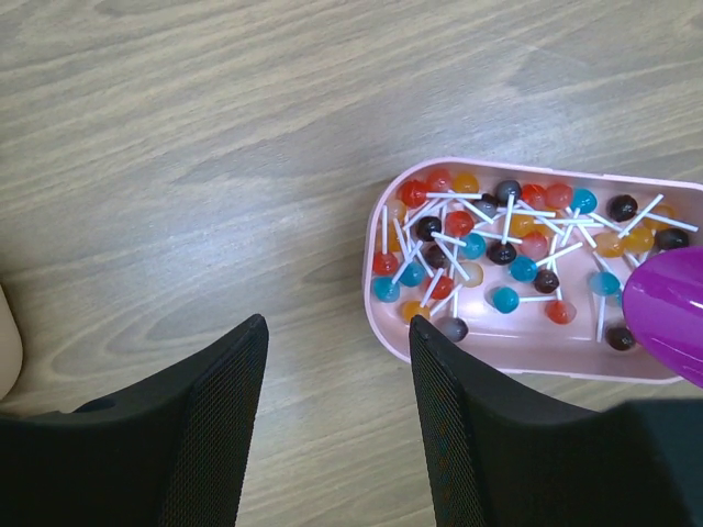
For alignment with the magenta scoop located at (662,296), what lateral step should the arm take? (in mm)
Right by 140 millimetres.
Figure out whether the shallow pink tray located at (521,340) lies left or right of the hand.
Right.
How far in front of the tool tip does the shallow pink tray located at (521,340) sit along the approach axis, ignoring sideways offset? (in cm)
5.0 centimetres.
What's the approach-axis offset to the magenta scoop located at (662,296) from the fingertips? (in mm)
28 millimetres.
